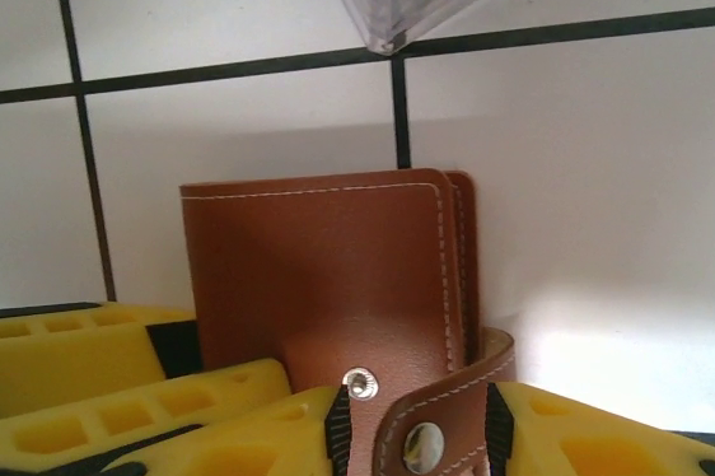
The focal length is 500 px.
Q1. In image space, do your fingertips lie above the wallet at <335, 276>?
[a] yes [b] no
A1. [b] no

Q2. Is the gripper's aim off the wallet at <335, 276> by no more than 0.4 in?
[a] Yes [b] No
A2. [b] No

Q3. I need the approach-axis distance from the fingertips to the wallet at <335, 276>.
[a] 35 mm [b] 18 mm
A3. [a] 35 mm

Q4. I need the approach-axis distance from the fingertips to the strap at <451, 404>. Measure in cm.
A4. 0.8 cm

